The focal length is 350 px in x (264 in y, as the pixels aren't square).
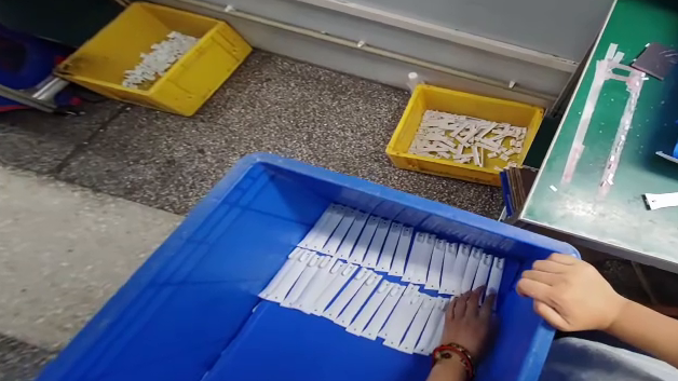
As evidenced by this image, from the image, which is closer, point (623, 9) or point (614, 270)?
point (623, 9)

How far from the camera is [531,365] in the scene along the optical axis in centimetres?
31.1

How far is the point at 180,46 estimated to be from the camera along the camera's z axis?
1.991 metres

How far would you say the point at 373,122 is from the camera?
1507 millimetres

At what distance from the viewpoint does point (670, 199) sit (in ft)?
0.969

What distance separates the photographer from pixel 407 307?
1.962 feet

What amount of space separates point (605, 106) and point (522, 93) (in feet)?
2.727

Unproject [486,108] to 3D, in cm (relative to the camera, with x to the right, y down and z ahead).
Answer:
(53.6, -42.5, 126.2)

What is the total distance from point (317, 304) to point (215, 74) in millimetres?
1512

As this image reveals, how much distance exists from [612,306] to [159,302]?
482mm

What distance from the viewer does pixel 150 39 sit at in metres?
1.969

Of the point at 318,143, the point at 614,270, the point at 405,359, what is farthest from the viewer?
the point at 318,143

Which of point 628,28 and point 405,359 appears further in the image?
point 405,359

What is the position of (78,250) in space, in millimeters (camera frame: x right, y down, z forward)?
(-889, 286, 1842)

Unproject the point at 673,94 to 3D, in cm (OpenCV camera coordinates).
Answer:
(42.0, -16.9, 33.3)

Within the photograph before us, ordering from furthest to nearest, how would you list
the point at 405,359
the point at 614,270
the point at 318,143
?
the point at 318,143, the point at 614,270, the point at 405,359

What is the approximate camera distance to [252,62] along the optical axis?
1.793 meters

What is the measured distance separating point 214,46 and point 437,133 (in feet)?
3.342

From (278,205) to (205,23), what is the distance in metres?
1.533

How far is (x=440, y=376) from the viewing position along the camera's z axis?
1.444ft

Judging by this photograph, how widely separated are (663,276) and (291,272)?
1.022 metres

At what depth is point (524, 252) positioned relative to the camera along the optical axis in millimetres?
558
